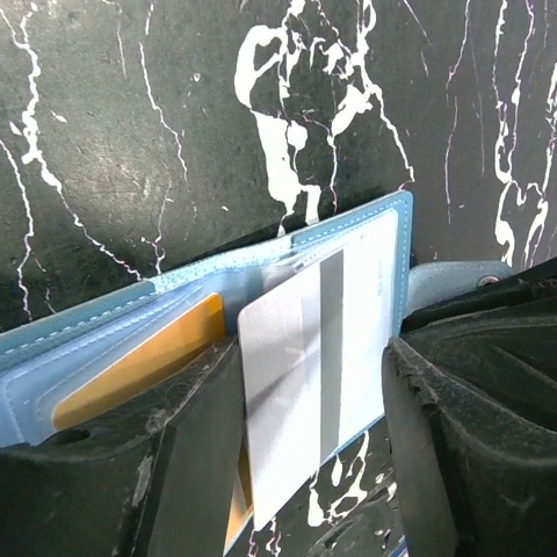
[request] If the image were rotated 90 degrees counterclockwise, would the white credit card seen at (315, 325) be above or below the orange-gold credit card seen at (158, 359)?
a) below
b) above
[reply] b)
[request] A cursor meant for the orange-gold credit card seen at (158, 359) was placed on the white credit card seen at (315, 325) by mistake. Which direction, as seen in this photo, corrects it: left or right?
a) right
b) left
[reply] b)
